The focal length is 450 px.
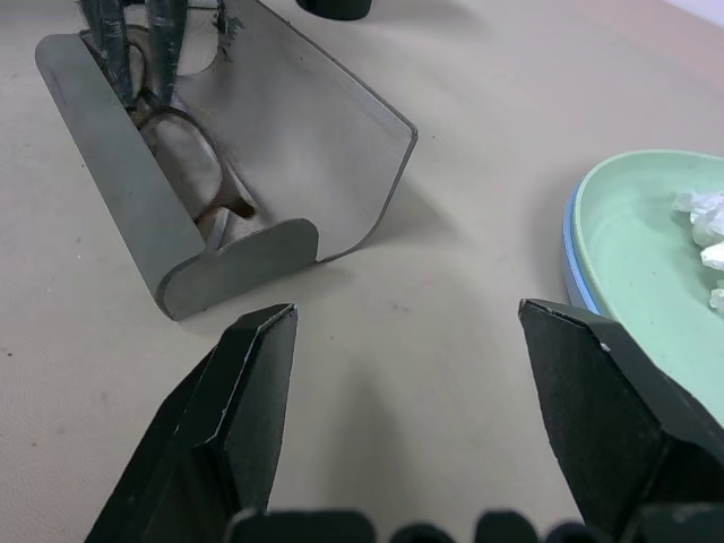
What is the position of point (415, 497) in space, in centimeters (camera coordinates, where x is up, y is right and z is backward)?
(-6.2, 1.7, -12.3)

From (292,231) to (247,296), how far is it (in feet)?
0.096

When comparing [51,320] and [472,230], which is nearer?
[51,320]

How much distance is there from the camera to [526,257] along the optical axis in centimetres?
19.7

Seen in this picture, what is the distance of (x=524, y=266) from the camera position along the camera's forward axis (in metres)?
0.192

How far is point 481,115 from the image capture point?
0.882 ft

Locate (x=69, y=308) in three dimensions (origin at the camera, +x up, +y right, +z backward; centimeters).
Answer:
(-1.2, -9.0, -13.9)

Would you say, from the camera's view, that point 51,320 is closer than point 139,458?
No

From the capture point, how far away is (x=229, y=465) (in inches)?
2.43

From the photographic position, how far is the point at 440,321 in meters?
0.164

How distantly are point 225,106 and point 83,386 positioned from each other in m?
0.143

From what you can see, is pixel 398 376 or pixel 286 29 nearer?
pixel 398 376

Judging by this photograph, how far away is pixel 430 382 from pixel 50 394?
0.112m

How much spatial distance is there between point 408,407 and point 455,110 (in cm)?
19.5

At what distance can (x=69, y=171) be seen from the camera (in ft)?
0.585

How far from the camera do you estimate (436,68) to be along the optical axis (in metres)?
0.300

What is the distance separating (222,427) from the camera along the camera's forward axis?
0.062 m

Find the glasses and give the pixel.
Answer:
(191, 157)
